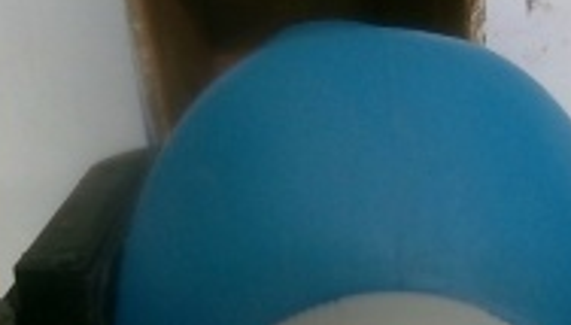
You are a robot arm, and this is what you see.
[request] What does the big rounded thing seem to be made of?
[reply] It looks like smooth plastic, though the blur makes it hard to be sure.
[request] The surface at column 356, row 283 and the surface at column 150, row 7: which is further from the camera? Tell me briefly.
[reply] Farther: the surface at column 150, row 7
[request] What depth does the camera see the point seen at column 375, row 198 at in meters? Answer in a sentence.
[reply] I'd say 0.070 m.
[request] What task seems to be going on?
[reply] Unclear; perhaps handling a rounded object.
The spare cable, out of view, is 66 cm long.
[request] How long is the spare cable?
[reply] 66 cm
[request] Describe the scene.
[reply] A large, smooth blue rounded object fills most of the view, with a pale curved area at its bottom edge. Behind it is a brown, box-like shape with a dark interior, set against pale surfaces. A dark, blocky part sits at the lower left.
[request] Find the real distance, not the image one, between the surface at column 177, row 274 and the point seen at column 375, row 198. I need it in meters. Answer in a sentence.
[reply] My estimate is 0.023 m.
